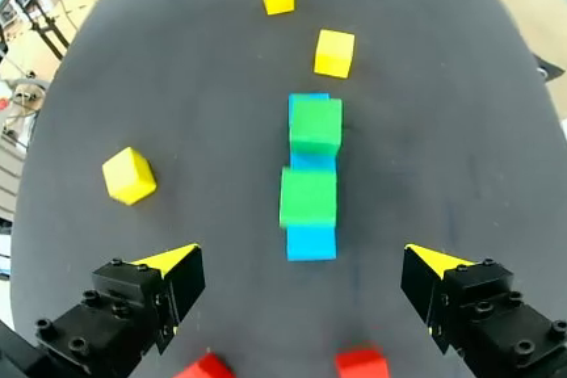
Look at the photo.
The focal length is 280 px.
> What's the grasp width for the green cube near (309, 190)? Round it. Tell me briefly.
roughly 0.03 m
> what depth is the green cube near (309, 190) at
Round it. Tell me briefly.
Looks like 0.15 m.
